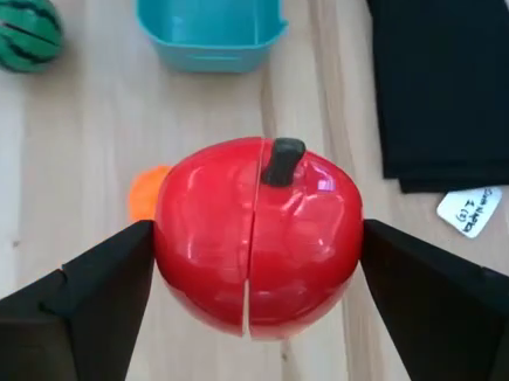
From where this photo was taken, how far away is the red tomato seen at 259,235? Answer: 86 mm
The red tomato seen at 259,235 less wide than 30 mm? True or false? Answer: false
